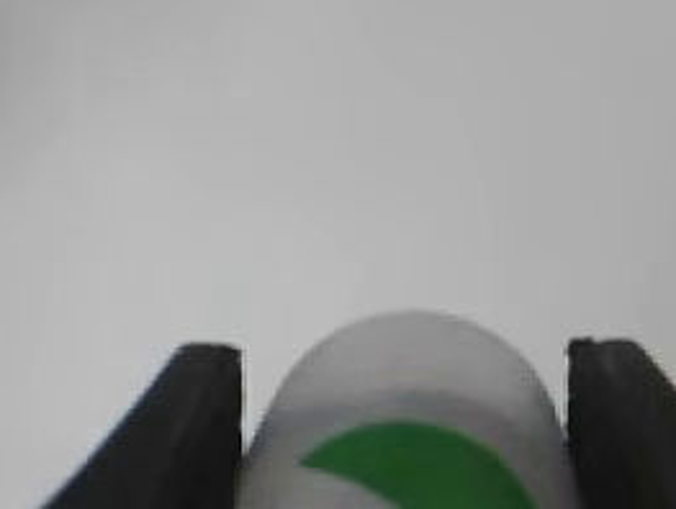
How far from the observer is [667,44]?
31.5 centimetres

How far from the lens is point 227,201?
324mm

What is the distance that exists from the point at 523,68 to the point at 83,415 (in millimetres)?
144

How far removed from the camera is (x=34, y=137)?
32.2 cm

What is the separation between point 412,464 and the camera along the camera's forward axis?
0.10m

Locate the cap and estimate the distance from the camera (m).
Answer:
(402, 505), 0.101 m

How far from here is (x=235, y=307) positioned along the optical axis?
329 millimetres

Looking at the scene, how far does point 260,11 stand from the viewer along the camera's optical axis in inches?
12.42

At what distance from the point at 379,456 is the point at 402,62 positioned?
0.23 m

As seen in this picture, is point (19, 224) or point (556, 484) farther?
point (19, 224)

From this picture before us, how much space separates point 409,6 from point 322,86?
0.098ft

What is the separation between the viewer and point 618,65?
0.32m

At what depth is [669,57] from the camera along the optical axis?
316 millimetres

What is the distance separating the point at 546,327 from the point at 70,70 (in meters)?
0.14

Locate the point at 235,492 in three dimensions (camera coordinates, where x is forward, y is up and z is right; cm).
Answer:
(10.9, -2.0, -0.9)

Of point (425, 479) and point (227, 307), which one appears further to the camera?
point (227, 307)

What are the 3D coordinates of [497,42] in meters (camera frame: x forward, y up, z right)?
(0.316, 0.054, 0.040)
